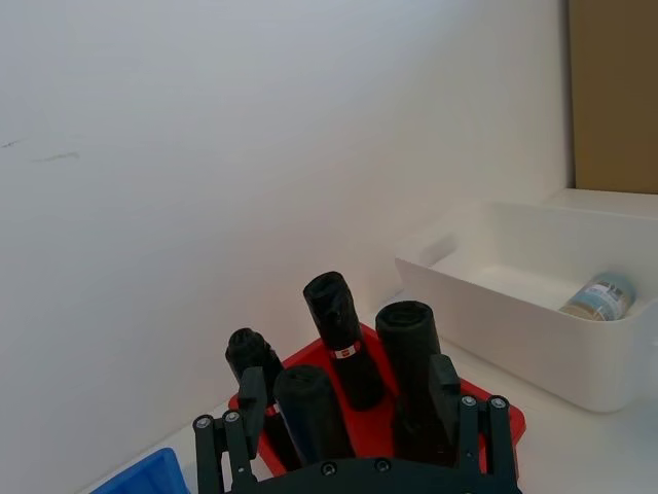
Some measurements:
whether the spot at (118,116) is farther from the viewer than the spot at (304,418)
Yes
Where along the depth axis is the spot at (81,413), counting from the camera? Reply in plain English.
The spot at (81,413) has a depth from the camera of 44.2 cm.
Depth to the like tub located at (599,300), please. Reply in plain English.
Looking through the camera, the like tub located at (599,300) is about 43.4 cm away.
